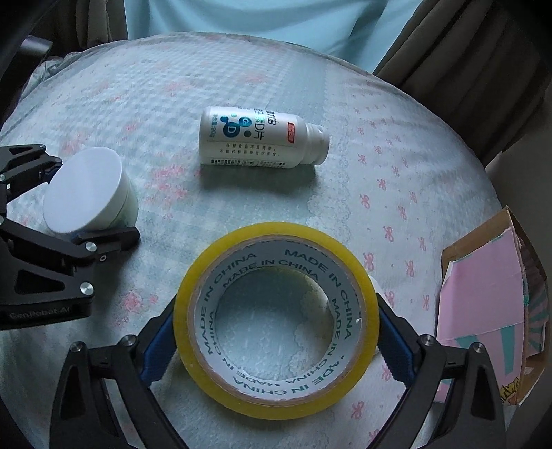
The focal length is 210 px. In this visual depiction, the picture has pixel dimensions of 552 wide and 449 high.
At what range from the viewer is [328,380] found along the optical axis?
3.00 inches

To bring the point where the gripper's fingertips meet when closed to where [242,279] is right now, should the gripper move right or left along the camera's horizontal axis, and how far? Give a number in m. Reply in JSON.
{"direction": "left", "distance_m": 0.020}

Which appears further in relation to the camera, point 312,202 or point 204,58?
point 204,58

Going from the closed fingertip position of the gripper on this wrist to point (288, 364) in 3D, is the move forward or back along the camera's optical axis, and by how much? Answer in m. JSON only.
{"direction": "back", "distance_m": 0.023}

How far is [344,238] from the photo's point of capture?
152mm

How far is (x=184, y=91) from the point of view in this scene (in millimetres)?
198

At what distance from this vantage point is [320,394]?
2.77 inches

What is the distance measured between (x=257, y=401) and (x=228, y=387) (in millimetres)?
13

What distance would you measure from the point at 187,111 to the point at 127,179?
0.12m

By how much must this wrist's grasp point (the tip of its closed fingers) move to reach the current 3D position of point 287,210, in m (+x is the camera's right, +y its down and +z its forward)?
(0.008, -0.053, 0.023)

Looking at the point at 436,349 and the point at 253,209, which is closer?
the point at 436,349

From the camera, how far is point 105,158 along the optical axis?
98mm

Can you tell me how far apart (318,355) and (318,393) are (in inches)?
1.66

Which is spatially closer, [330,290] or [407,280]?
[330,290]

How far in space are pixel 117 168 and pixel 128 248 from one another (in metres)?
0.05

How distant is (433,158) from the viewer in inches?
10.15

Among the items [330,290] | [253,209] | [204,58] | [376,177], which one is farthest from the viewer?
[204,58]

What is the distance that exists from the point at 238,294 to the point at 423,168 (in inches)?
11.06

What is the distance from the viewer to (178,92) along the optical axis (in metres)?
0.20

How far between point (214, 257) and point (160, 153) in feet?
0.39

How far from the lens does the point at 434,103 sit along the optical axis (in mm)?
435

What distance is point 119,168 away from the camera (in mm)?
100

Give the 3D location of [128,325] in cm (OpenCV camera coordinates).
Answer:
(-8.6, 5.4, 9.4)

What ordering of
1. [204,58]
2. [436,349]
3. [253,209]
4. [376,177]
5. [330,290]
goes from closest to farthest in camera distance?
[436,349] → [330,290] → [253,209] → [376,177] → [204,58]

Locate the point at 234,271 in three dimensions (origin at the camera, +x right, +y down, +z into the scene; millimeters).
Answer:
(-21, 19, 106)

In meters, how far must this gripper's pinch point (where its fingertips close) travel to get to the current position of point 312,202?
0.07

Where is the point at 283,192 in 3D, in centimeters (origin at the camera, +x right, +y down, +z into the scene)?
(0.6, -3.1, 15.9)
